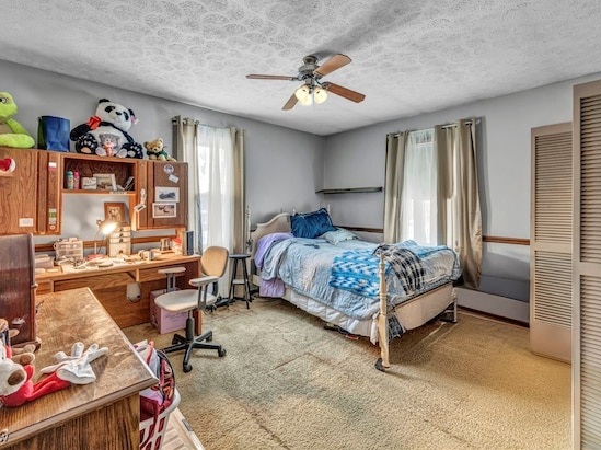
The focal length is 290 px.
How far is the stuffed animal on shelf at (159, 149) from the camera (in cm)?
316.4
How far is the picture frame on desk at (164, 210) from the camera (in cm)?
315.8
